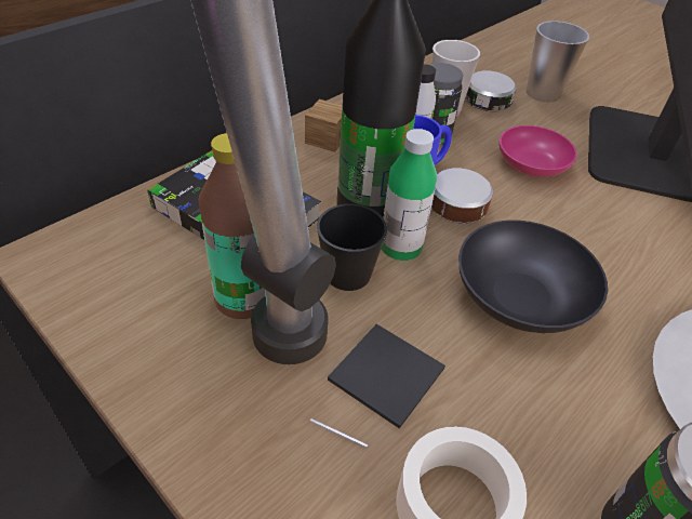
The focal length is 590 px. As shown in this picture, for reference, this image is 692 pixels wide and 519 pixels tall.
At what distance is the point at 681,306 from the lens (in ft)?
2.338

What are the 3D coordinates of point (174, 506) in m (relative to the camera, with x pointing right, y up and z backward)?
(-0.150, -0.216, -0.513)

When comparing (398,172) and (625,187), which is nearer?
(398,172)

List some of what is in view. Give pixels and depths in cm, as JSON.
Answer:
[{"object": "cup", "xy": [554, 58], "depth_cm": 97.2}, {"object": "cube", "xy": [323, 125], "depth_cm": 87.1}, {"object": "bowl", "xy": [532, 276], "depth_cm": 72.9}]

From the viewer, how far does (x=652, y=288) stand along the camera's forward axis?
73.2cm

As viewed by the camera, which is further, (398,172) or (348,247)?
(348,247)

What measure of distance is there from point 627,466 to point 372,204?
1.321ft

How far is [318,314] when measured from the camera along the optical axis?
24.73 inches

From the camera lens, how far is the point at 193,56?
35.92 inches

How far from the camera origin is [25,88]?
2.490 ft

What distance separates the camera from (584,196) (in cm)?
85.4

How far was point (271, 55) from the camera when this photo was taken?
37.0 cm

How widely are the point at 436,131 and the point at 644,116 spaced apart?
444 millimetres

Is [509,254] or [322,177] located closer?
[509,254]

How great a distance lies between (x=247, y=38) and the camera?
1.145ft

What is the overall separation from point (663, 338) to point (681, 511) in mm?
284

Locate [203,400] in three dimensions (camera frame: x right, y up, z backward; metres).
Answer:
(-0.142, -0.141, -0.587)

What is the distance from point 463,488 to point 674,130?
649mm
